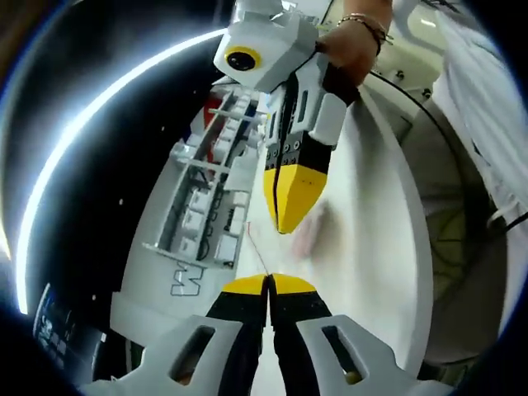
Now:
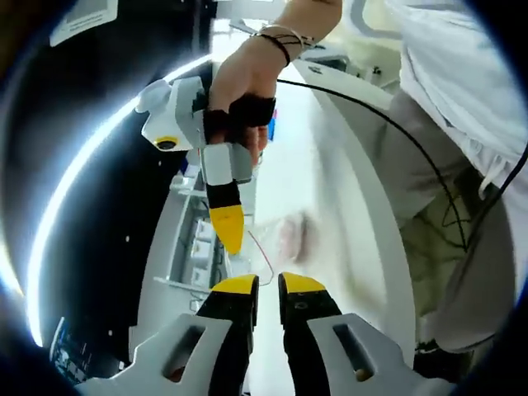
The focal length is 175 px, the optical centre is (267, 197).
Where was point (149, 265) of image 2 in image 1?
[139, 230]
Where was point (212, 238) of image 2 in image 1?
[205, 209]
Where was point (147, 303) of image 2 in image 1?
[132, 268]
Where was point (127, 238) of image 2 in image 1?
[121, 201]
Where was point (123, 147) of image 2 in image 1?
[128, 109]
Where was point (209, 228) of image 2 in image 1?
[205, 199]
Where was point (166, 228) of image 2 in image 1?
[160, 195]
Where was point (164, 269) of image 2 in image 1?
[154, 236]
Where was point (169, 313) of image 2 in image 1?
[153, 280]
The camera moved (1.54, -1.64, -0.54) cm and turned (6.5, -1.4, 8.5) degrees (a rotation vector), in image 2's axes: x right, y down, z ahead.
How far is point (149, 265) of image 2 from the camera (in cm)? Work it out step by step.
In image 1: (139, 230)
Lens distortion: too large to triangulate
Estimated depth ≈ 244.8 cm
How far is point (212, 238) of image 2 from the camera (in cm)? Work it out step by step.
In image 1: (205, 209)
Lens distortion: small
Corrected for the turn = (205, 209) rotated by (-6.5, 1.4, -8.5) degrees = (213, 238)
Disparity in x = 213 − 212 = 1 px, too small to triangulate
Estimated depth ≈ 220.5 cm
